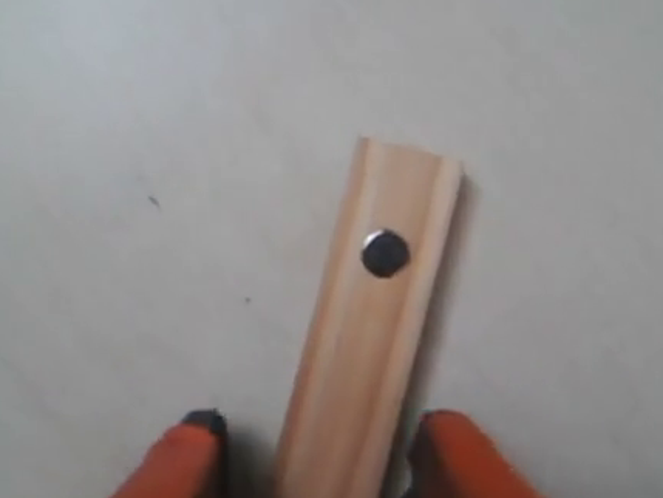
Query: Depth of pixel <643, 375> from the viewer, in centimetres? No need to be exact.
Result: Close to 13 cm.
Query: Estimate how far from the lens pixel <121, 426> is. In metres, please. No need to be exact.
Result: It's about 0.13 m away.
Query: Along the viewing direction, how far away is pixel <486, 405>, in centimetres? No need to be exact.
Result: Pixel <486, 405> sits about 13 cm away.
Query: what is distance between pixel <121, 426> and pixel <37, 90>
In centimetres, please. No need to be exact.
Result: About 6 cm apart.
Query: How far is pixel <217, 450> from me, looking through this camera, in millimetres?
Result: I'd say 101 mm.
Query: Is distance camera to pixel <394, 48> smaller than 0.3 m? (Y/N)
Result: Y.
